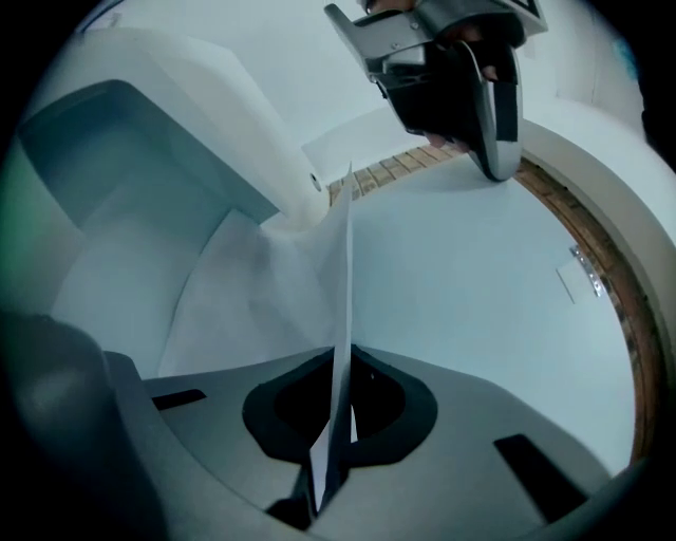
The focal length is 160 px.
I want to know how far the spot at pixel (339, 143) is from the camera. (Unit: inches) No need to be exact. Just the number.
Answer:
21
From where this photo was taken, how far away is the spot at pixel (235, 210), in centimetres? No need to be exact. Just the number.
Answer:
16
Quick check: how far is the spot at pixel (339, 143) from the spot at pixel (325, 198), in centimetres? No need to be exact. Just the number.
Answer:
25
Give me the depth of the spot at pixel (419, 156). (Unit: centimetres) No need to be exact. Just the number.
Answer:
49
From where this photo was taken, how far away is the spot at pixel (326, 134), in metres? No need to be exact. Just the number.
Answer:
0.50
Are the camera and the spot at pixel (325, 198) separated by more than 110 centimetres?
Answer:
nope
